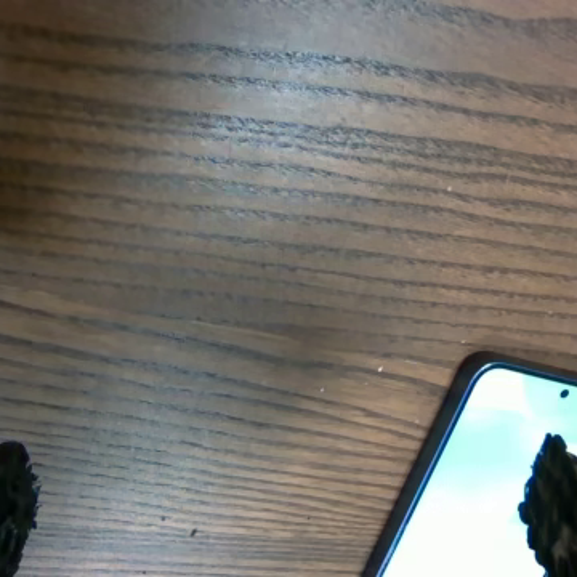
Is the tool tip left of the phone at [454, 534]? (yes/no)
yes

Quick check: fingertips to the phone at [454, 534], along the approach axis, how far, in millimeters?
59 millimetres

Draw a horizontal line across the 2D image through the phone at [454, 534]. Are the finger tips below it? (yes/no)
no

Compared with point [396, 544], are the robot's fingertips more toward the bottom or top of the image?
top

